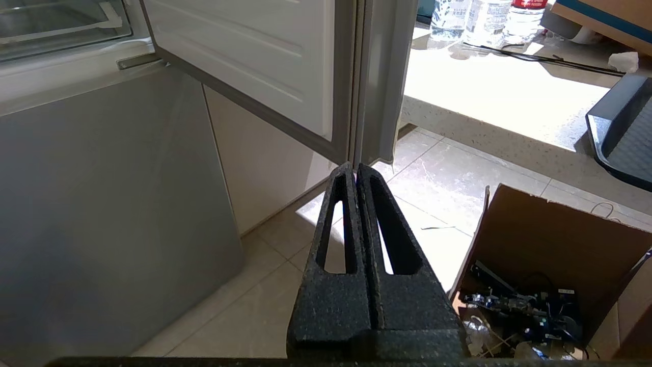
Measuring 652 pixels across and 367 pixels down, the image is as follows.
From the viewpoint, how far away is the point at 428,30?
0.69m

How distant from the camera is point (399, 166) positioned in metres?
1.64

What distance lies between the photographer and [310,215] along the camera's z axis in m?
1.30

